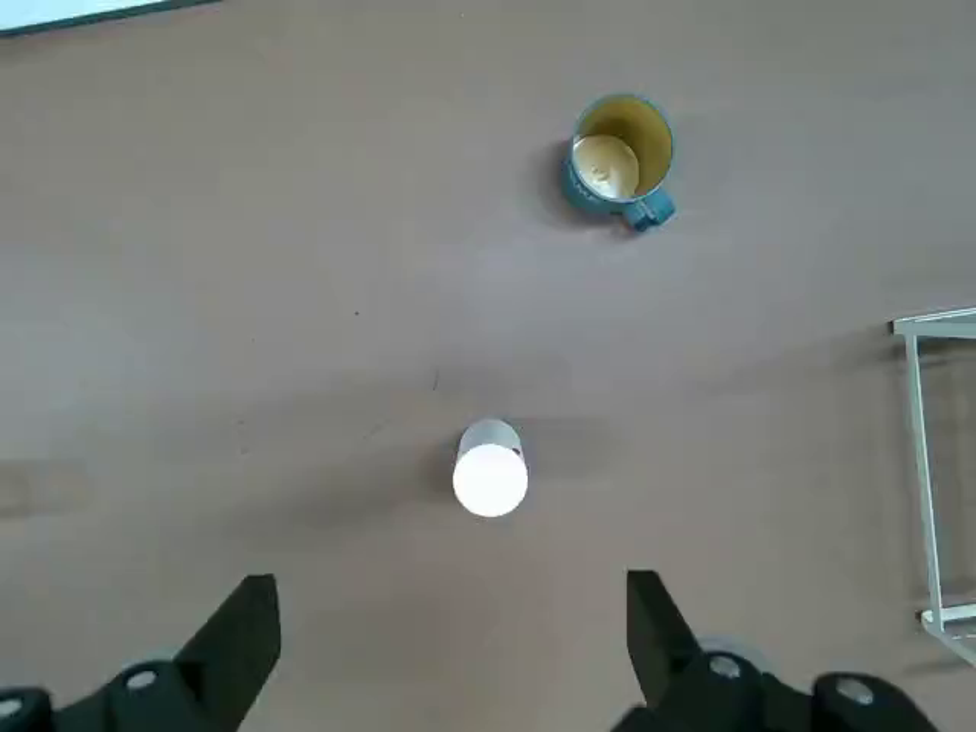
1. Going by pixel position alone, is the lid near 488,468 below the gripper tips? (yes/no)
no
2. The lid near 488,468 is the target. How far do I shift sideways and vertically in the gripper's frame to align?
0.6 cm to the right, then 5.2 cm down
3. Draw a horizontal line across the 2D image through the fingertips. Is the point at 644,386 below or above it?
above
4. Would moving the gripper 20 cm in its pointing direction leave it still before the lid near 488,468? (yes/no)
yes
